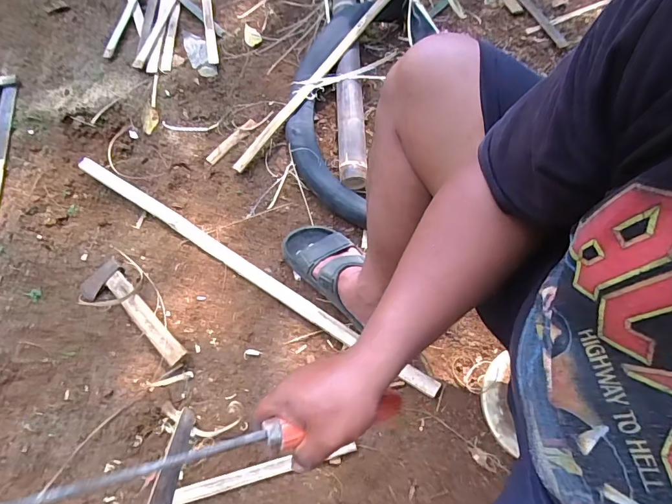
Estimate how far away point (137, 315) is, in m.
0.780
